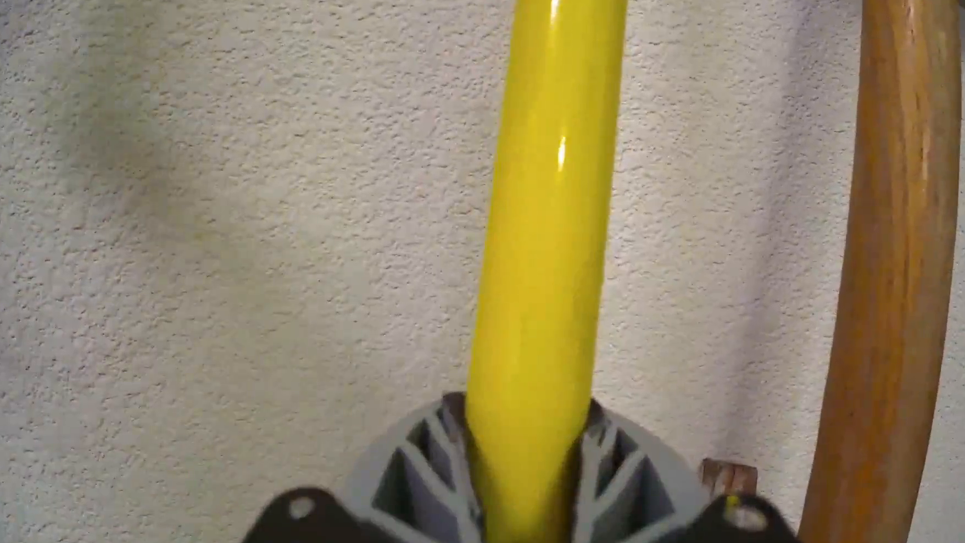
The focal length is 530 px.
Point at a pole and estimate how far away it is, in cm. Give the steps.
Location: (554, 148)
Edges: (490, 200), (609, 213)
Apparent span = sqrt((609 - 490)^2 + (213 - 200)^2) = 120 px
Physical span: about 2.5 cm
Depth = focal length * physical span / apparent span = 530 * 2.5 / 120 = 11.0 cm
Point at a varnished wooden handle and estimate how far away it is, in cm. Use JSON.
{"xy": [888, 181], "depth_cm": 15.8}
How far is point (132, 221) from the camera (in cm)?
18.0
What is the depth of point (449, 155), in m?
0.200
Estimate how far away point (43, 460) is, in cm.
17.5
